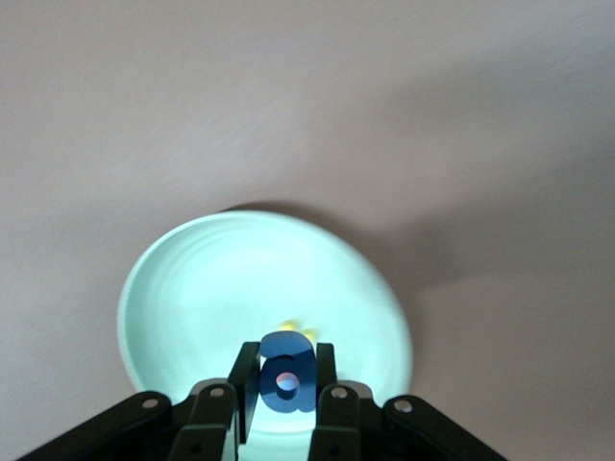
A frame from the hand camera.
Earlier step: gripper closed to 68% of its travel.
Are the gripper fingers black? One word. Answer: Yes
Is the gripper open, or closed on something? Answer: It's closed around a blue object.
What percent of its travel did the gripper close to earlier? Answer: 68% of its travel
Does the surface at (184, 401) appear closer to the camera than the surface at (248, 187) in this picture? (yes/no) Answer: Yes
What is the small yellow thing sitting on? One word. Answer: Plate
Range to the green plate at (192, 288)? Give it in mm. Number only. Answer: 269
